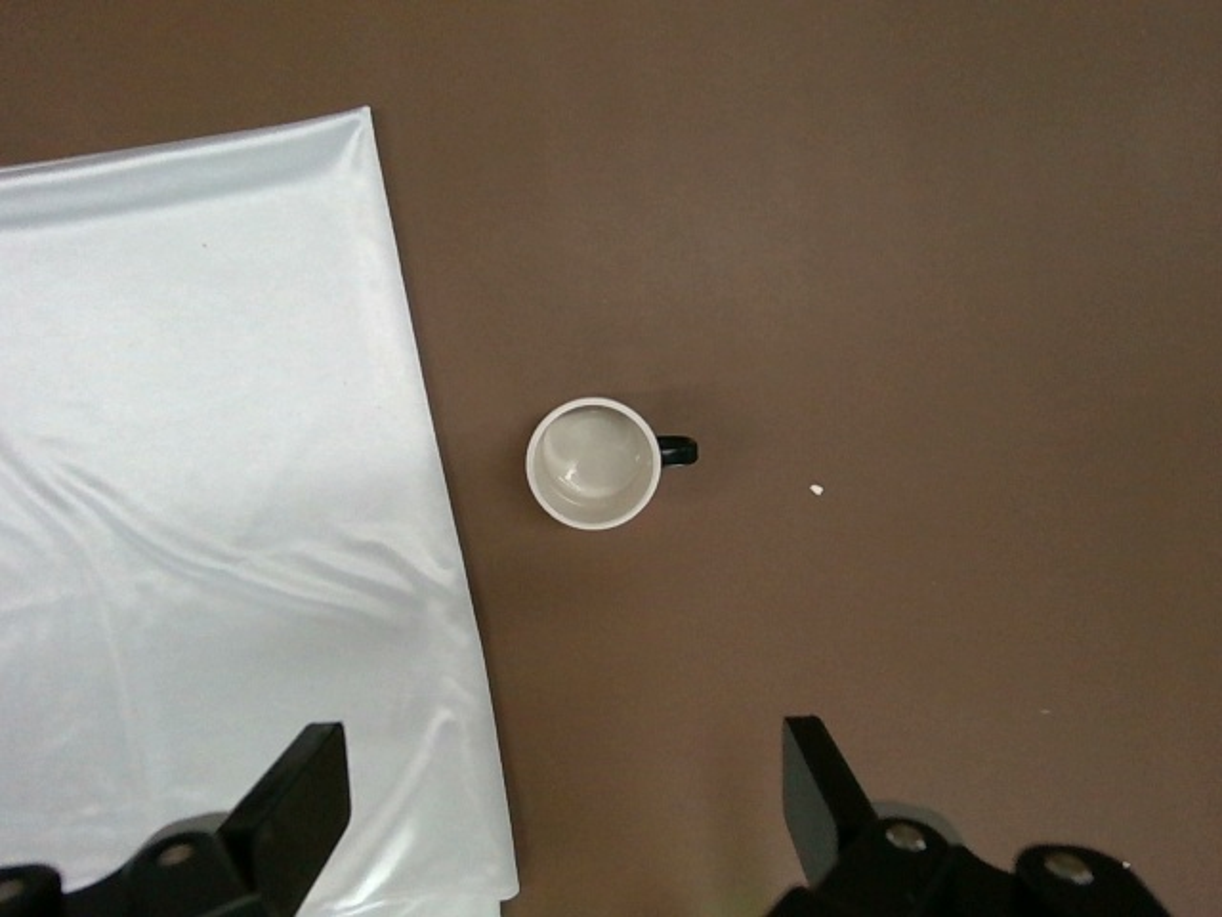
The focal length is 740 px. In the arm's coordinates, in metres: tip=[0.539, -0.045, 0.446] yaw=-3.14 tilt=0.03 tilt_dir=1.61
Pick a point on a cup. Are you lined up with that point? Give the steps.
Cup: at (596, 459)
Where the gripper would land: (596, 454)
Offset right in the image ≈ 0.000 m
Offset up in the image ≈ -0.003 m
Image right, in the arm's axes = (cos(yaw), sin(yaw)) = (cos(-3.14), sin(-3.14)) = (-1.000, -0.002)
Image up, in the arm's axes = (-sin(yaw), cos(yaw)) = (0.002, -1.000)
Move = offset right × image right + offset up × image up = 0.000 × (-1.000, -0.002) + (-0.003) × (0.002, -1.000) = (0.000, 0.003) m
Goal = tip + move = (0.539, -0.045) + (0.000, 0.003) = (0.539, -0.042) m
Distance to move = √(0.000² + 0.003²) = 0.003 m
Lined up (within 0.02 m)? 0.003 < 0.02, so yes
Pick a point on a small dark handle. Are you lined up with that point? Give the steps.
Small dark handle: at (680, 449)
Where the gripper would land: (596, 454)
Offset right in the image ≈ 0.063 m
Offset up in the image ≈ 0.012 m
Image right, in the arm's axes = (cos(yaw), sin(yaw)) = (cos(-3.14), sin(-3.14)) = (-1.000, -0.002)
Image up, in the arm's axes = (-sin(yaw), cos(yaw)) = (0.002, -1.000)
Move = offset right × image right + offset up × image up = 0.063 × (-1.000, -0.002) + 0.012 × (0.002, -1.000) = (-0.063, -0.012) m
Goal = tip + move = (0.539, -0.045) + (-0.063, -0.012) = (0.476, -0.057) m
Distance to move = √((-0.063)² + (-0.012)²) = 0.064 m
Lined up (within 0.02 m)? 0.064 ≥ 0.02, so no
